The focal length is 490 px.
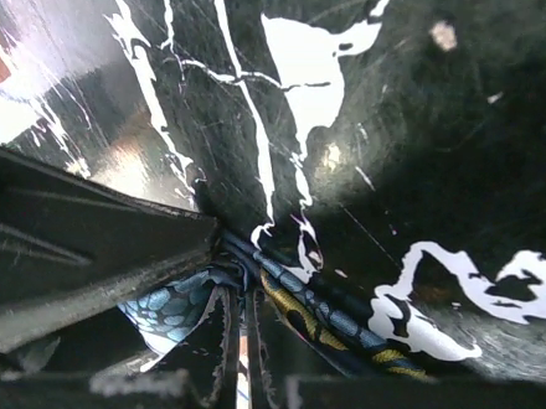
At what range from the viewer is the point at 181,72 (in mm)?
95

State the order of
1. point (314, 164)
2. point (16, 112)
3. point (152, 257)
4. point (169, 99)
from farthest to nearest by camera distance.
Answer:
1. point (16, 112)
2. point (152, 257)
3. point (169, 99)
4. point (314, 164)

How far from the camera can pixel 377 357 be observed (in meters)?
0.113

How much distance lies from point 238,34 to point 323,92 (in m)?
0.016

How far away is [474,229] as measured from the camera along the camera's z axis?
0.224 ft

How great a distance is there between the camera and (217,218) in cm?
14.0

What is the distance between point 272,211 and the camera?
0.111m

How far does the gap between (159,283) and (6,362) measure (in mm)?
67

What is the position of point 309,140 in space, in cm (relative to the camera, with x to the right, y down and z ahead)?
(0.6, -1.0, 8.1)

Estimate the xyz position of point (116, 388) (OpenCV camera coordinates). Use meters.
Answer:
(-0.013, 0.015, 0.038)

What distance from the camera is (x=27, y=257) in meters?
0.133

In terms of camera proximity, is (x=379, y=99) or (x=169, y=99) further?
(x=169, y=99)

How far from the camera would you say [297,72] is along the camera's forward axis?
0.071 metres

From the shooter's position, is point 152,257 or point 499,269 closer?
point 499,269

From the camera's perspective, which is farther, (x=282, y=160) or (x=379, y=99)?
(x=282, y=160)

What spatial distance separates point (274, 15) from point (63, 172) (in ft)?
0.340

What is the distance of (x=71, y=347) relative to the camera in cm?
15.7

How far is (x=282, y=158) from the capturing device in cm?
9.1

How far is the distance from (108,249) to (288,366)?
71 millimetres

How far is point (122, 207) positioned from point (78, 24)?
0.053 meters

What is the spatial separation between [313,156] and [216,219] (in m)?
0.062

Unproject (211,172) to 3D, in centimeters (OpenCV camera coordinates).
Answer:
(-1.5, -0.8, 11.9)

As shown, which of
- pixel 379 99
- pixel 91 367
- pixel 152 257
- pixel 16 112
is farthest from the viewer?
pixel 16 112
